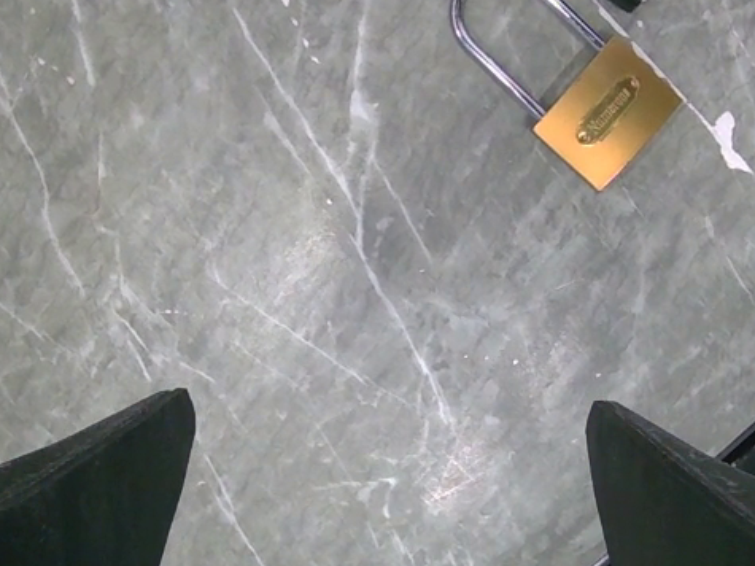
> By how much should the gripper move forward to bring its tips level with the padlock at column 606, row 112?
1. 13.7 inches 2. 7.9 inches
2
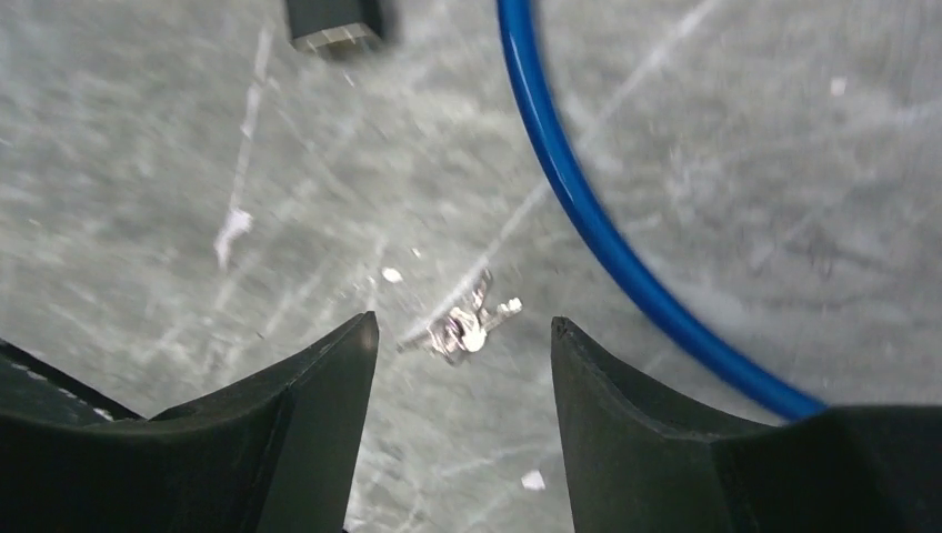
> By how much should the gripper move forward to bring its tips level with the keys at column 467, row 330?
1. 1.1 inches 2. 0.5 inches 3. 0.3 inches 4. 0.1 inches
1
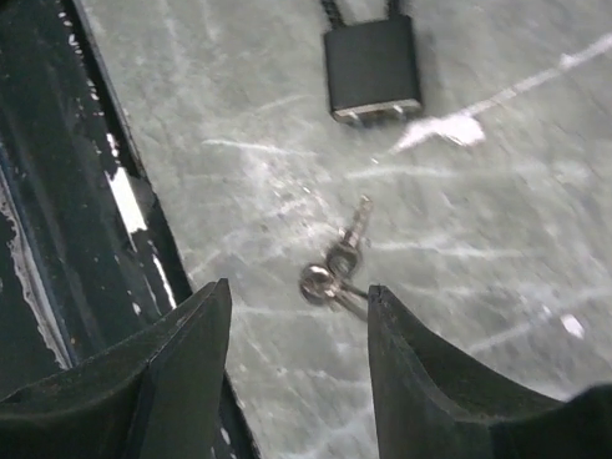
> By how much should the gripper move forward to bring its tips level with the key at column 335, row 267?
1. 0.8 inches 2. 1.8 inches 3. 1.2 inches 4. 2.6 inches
2
